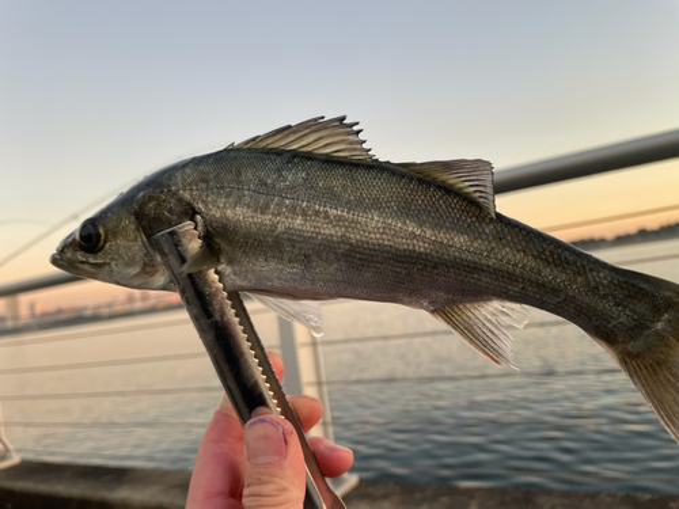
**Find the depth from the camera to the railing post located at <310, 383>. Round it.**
I'd estimate 2.3 meters.

